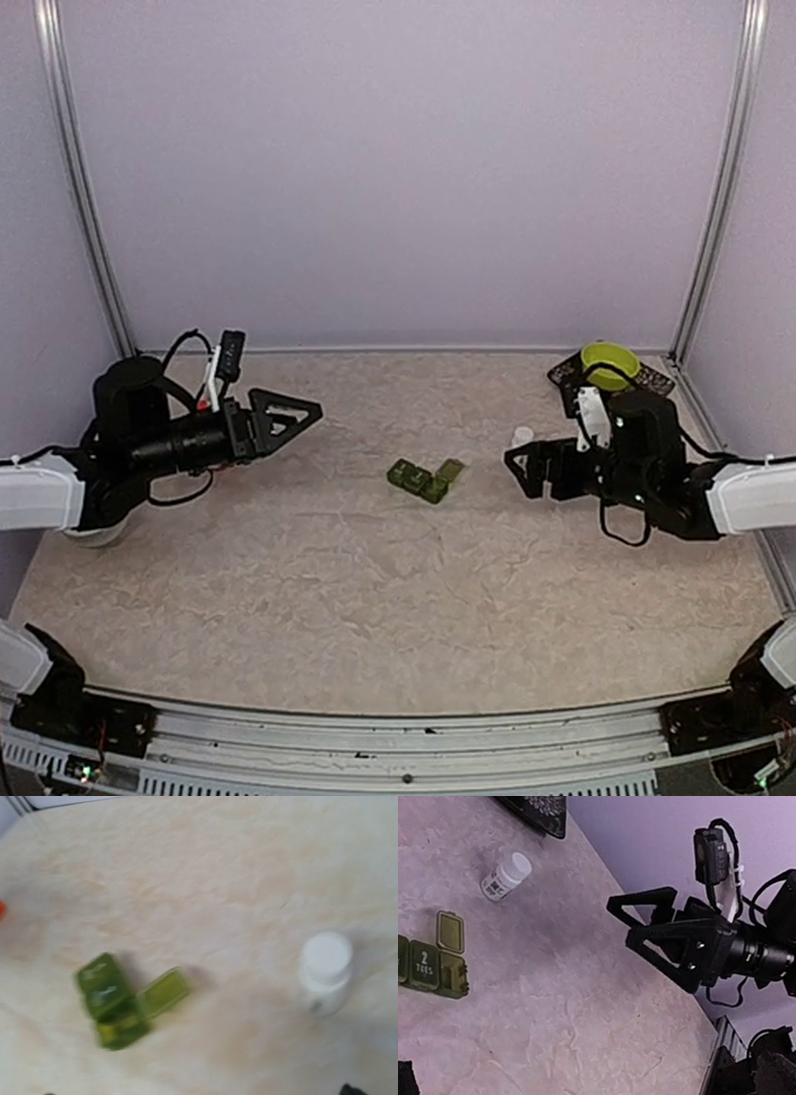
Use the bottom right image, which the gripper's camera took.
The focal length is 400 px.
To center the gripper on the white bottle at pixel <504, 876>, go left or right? Left
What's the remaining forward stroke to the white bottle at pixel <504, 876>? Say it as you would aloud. Thirty-four centimetres
